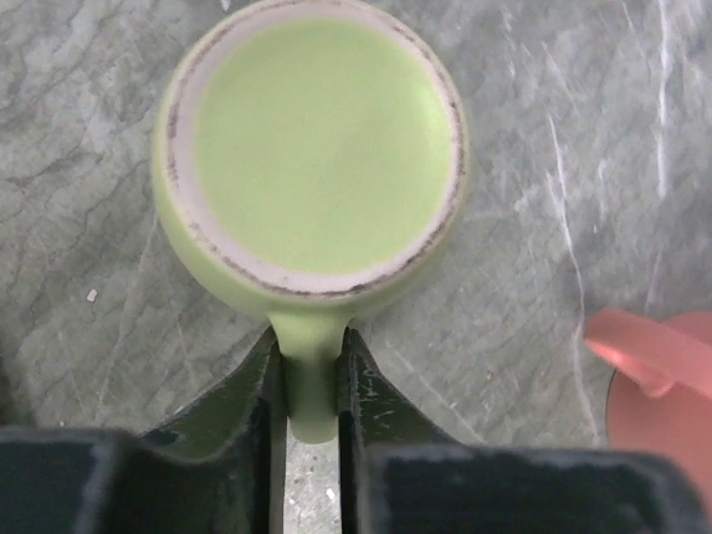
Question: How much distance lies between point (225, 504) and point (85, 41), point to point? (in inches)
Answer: Approx. 7.4in.

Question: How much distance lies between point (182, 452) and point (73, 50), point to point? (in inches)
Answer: Approx. 6.9in.

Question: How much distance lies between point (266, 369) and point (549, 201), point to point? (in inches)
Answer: Approx. 5.9in.

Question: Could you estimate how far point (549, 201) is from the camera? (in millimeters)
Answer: Approx. 214mm.

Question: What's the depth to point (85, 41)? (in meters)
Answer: Approx. 0.188m.

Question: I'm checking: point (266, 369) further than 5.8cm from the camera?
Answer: Yes.

